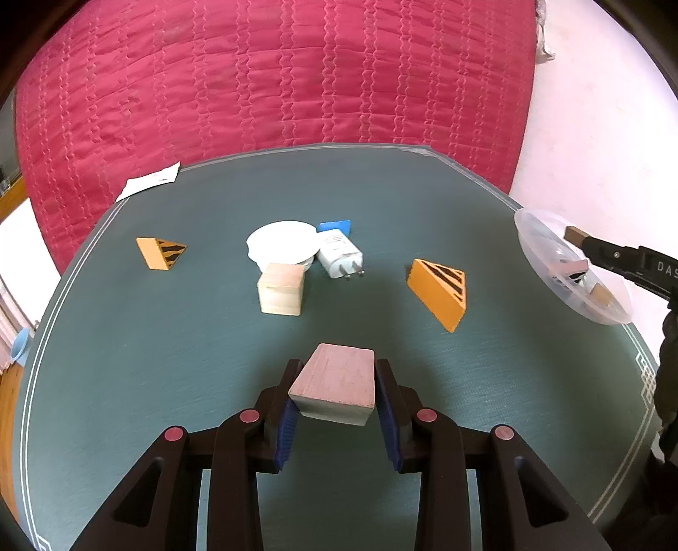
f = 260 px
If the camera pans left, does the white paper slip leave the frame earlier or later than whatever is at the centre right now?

later

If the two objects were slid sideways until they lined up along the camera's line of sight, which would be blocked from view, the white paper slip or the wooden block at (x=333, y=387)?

the white paper slip

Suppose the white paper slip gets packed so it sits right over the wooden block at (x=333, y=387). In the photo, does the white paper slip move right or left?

right

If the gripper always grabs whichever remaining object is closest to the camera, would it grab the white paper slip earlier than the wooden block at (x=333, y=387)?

no

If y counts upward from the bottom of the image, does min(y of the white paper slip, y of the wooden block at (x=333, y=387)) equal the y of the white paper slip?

no

